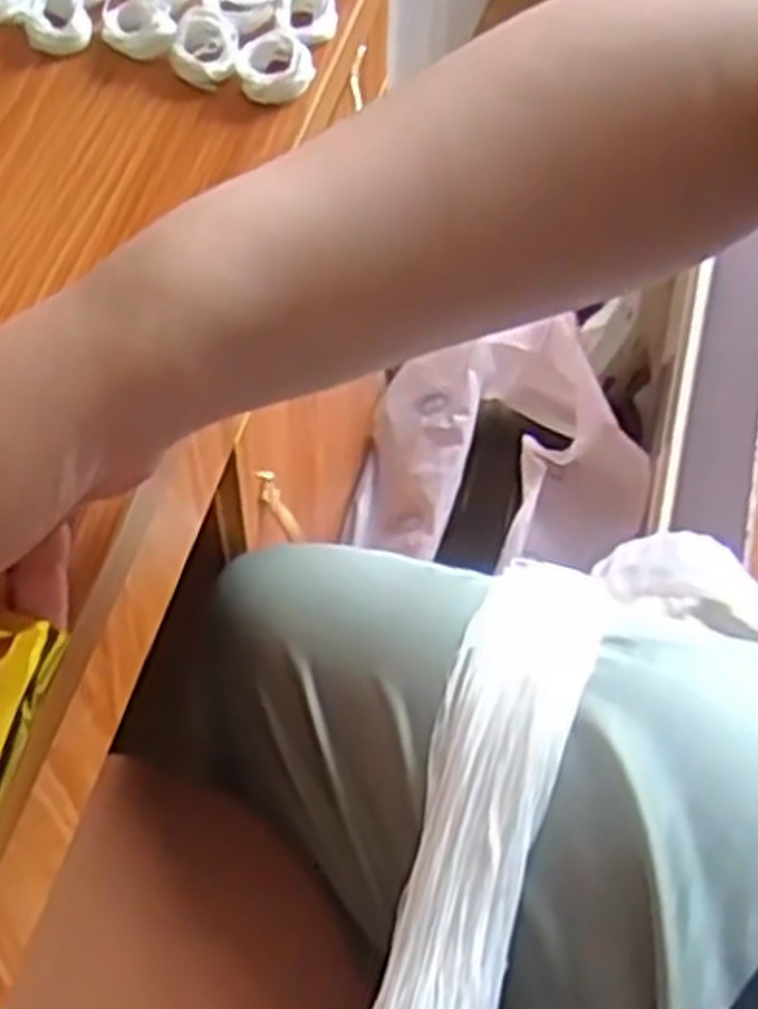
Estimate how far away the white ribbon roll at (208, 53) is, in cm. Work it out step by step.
Edge pixels: (204, 7), (204, 91)
Actual span ≈ 3.4 cm
Apparent span = 91 - 7 = 84 px
Focal length ≈ 1190 px
Depth = focal length × actual span / apparent span = 1190 × 3.4 / 84 = 48.2 cm
